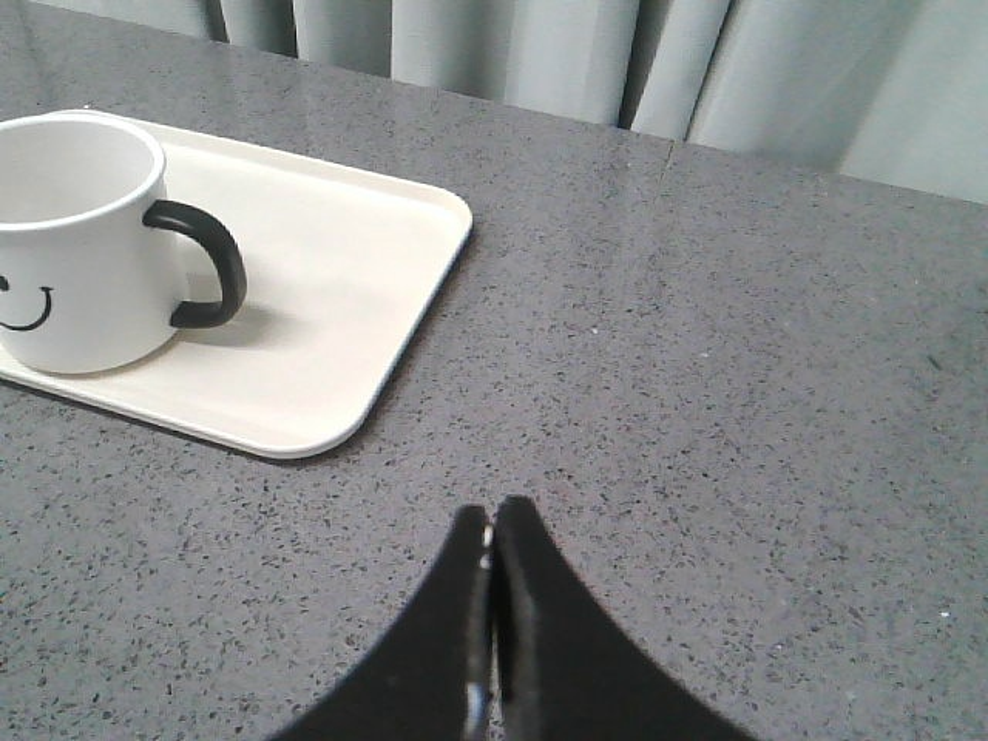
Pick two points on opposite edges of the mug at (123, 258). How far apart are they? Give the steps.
Real size ≈ 11.1 cm
Edge pixels: (123, 121), (123, 363)
Size in the image = 363 - 121 = 242 px
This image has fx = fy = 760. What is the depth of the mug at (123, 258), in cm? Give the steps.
Distance = focal length · real size / size in the image = 760 · 11.1 / 242 = 34.9 cm
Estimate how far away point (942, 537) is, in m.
0.33
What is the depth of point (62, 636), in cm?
26.8
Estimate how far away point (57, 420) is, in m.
0.34
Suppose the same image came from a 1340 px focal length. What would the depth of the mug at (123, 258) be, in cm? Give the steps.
Distance = focal length · real size / size in the image = 1340 · 11.1 / 242 = 61.5 cm
